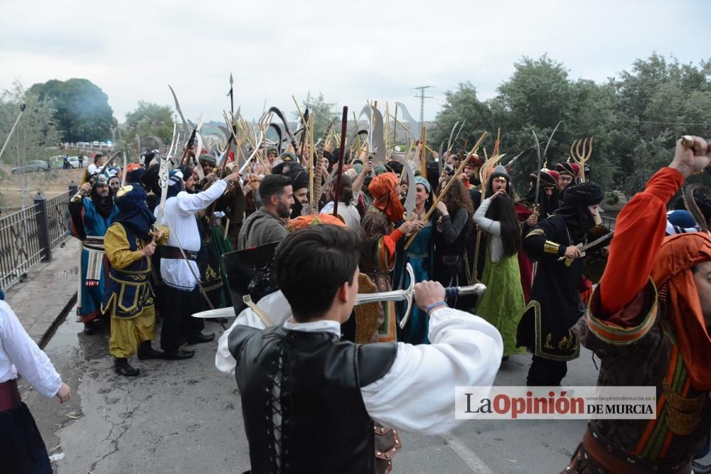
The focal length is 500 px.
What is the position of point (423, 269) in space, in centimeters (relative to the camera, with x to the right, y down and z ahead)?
(59, 28, 430)

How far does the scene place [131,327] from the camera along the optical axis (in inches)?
172

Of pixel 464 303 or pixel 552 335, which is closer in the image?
pixel 552 335

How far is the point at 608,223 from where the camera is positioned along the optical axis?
33.3ft

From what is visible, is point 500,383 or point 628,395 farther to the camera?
point 500,383

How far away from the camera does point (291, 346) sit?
134 centimetres

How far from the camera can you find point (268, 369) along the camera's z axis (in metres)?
1.34

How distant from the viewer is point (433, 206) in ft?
13.0

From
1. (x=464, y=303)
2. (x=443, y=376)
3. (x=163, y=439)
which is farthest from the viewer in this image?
(x=464, y=303)

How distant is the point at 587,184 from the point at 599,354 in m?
2.24

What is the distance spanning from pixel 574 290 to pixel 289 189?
230cm

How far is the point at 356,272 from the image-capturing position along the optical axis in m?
1.43

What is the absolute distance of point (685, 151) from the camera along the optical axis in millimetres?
1569

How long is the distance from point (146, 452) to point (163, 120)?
5143cm

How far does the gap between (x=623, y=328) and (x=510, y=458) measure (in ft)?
6.50

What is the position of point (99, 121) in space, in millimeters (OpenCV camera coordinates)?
(-30744, -13815, 59500)

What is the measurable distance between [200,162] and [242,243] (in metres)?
3.29

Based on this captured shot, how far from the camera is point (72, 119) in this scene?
60.6 meters

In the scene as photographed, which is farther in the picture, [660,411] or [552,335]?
[552,335]

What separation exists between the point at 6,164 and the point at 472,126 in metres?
20.5

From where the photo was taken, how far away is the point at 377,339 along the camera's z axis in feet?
10.8

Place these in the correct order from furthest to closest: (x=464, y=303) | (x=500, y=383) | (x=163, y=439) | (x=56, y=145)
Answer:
(x=56, y=145), (x=464, y=303), (x=500, y=383), (x=163, y=439)

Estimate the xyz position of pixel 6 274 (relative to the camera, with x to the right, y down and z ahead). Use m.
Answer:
(-4.79, 0.52, 6.80)
